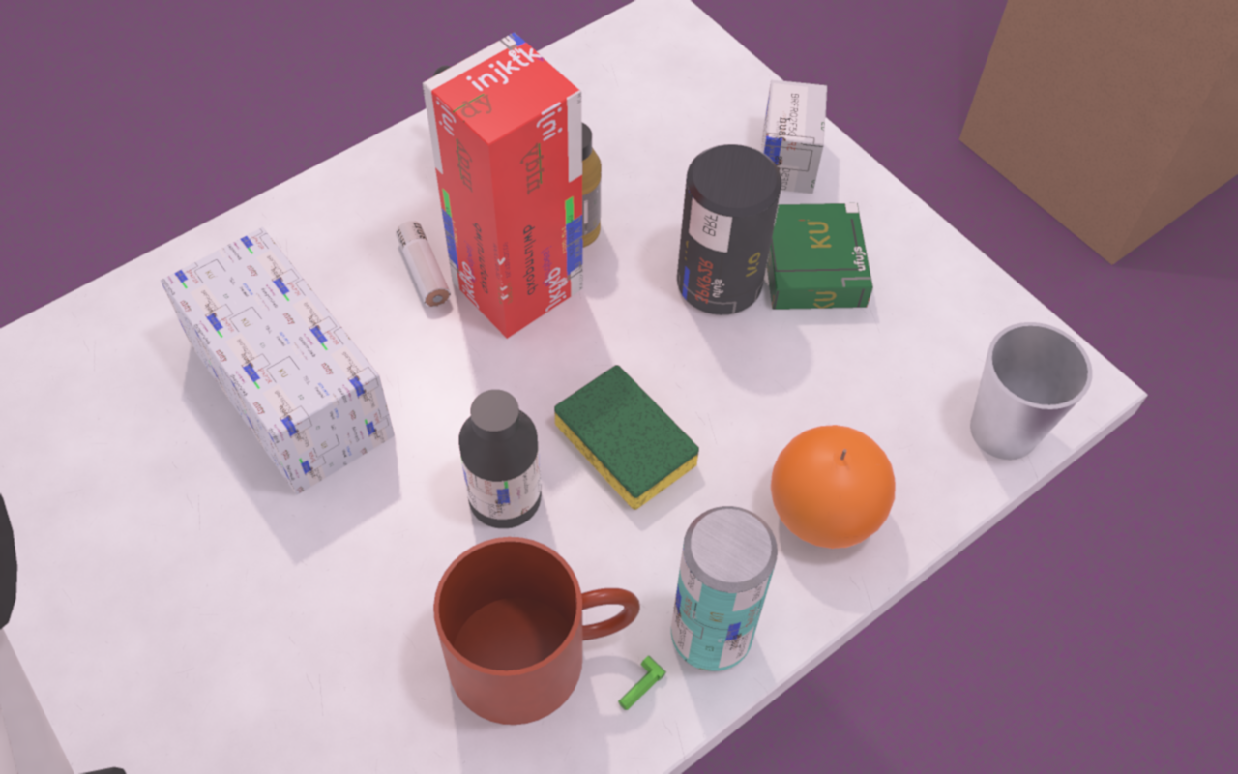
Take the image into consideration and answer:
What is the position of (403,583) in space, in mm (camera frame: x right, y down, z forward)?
(-142, 130, 835)

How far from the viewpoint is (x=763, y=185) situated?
2.841 ft

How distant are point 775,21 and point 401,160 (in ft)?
5.235

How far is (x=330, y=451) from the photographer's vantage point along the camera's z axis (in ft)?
2.806

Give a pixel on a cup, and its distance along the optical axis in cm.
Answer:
(1033, 377), 88.8 cm

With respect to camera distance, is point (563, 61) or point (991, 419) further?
point (563, 61)

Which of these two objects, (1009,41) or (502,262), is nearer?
(502,262)

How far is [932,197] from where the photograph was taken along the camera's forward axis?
2230mm

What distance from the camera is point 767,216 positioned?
2.853 ft

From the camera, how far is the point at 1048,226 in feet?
7.218

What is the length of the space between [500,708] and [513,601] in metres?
0.084

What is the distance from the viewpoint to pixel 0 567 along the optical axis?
53.0cm

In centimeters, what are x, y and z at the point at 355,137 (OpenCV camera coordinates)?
(-47.3, -44.7, 227.8)

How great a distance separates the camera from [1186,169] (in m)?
2.027

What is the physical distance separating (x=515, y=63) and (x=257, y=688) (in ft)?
1.395

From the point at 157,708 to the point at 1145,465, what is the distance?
1.598m

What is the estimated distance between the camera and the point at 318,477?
869 mm
